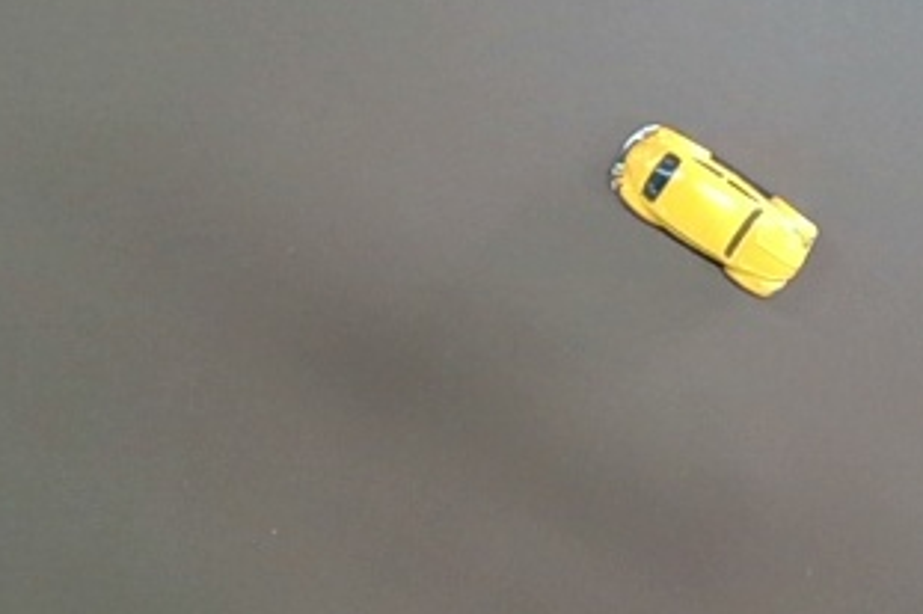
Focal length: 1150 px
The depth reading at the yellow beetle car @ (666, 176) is 57.3 centimetres.
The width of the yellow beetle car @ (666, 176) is 4.3 centimetres.
